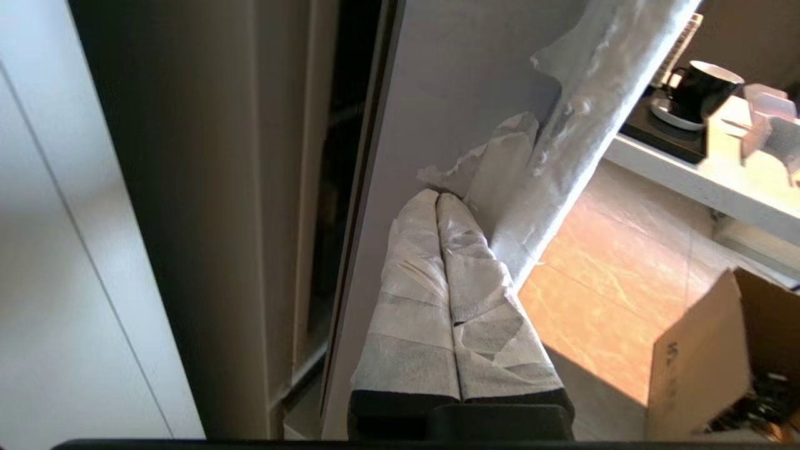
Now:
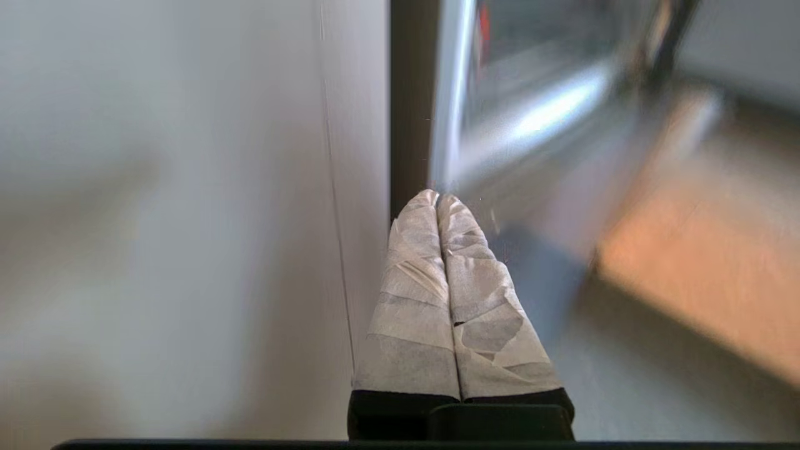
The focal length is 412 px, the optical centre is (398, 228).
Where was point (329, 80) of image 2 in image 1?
out of view
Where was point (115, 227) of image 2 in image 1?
out of view
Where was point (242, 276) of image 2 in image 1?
out of view
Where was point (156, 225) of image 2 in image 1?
out of view
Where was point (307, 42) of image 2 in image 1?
out of view
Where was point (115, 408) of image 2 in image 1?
out of view
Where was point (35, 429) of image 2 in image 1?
out of view
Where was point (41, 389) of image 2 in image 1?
out of view
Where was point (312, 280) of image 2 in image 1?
out of view
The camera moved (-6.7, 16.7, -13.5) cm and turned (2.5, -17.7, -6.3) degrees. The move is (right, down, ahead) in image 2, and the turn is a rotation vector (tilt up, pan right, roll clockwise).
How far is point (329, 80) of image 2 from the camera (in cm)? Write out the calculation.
In image 1: out of view, so can't triangulate
Depth ≈ 27.8 cm
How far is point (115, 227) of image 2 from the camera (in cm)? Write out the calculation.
In image 1: out of view, so can't triangulate
Depth ≈ 22.9 cm
